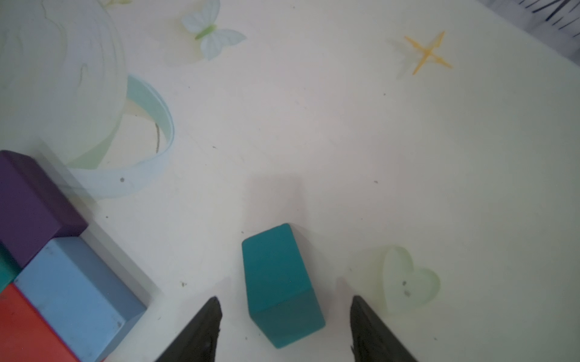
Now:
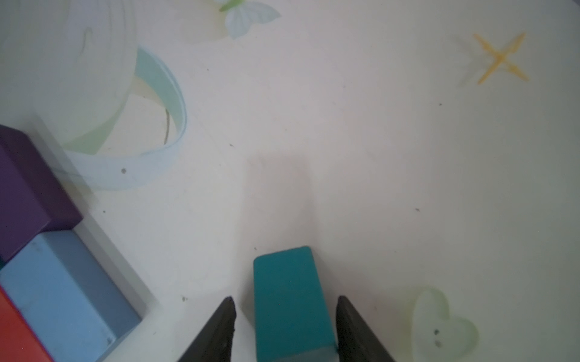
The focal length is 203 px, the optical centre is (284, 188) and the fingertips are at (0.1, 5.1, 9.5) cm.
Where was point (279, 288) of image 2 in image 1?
[265, 257]
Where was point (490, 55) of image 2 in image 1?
[419, 51]
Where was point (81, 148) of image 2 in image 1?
[83, 165]
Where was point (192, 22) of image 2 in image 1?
[173, 50]
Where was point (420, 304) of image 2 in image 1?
[388, 261]
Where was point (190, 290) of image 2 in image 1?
[188, 276]
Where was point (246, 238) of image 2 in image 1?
[234, 224]
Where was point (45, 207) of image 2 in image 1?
[55, 216]
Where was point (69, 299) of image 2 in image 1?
[82, 293]
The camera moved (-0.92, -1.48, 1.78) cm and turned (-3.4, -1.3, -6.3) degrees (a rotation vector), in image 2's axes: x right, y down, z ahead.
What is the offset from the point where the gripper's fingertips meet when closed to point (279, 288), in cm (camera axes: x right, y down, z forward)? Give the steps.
Match in image 1: (265, 257)
Lens distortion: small
Without the rotation = (265, 257) rotated by (3.4, 1.3, 6.3) degrees = (263, 242)
Disparity in y = 242 - 288 = -46 px
Pixels from centre = 242 - 188 = 54 px
Depth = (focal length * move down - pixels from centre * move ahead) / disparity = (203 * (-1.48) - 54 * 1.78) / (-46) = (-300.44 - 96.12) / (-46) = -396.56 / (-46) = 8.6 cm
Right of the camera ≈ -0.2 cm
Down from the camera ≈ 3.9 cm
Offset = (right, down, depth) - fingertips = (-0.2, 3.9, 8.6) - (0.1, 5.1, 9.5) = (-0.3, -1.2, -0.9) cm
Is that point where the fingertips would close? maybe
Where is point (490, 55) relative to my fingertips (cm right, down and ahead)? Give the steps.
Match in image 1: (419, 51)
Lens distortion: small
Without the rotation = (419, 51) rotated by (3.4, 1.3, 6.3) degrees = (447, 47)
Disparity in x = 447 - 490 = -43 px
Pixels from centre = 447 - 284 = 163 px
Depth = (focal length * move right - pixels from centre * move ahead) / disparity = (203 * (-0.92) - 163 * 1.78) / (-43) = (-186.76 - 290.14) / (-43) = -476.9 / (-43) = 11.1 cm
Right of the camera ≈ 11.3 cm
Down from the camera ≈ -6.9 cm
Offset = (right, down, depth) - fingertips = (11.3, -6.9, 11.1) - (0.1, 5.1, 9.5) = (11.2, -12.0, 1.6) cm
Is that point where the fingertips would close? no
